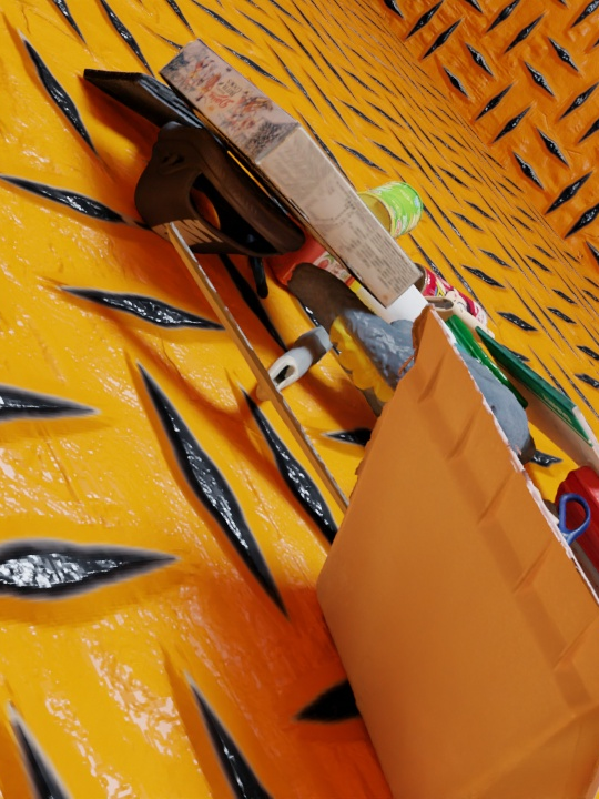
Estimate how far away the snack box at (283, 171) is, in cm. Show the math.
Endpoints: (182, 49), (424, 304)
Actual span ~ 27.1 cm
Span in the image = sqrt((424 - 182)**2 + (304 - 49)**2) = 352 px
Focal length ~ 1020 px
Distance from the camera = focal length * actual span / span in the image = 1020 * 27.1 / 352 = 78.5 cm
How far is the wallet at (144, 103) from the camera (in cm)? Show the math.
Endpoints: (84, 71), (205, 129)
Actual span ~ 11.9 cm
Span in the image = sqrt((205 - 84)**2 + (129 - 71)**2) = 134 px
Distance from the camera = focal length * actual span / span in the image = 1020 * 11.9 / 134 = 90.6 cm
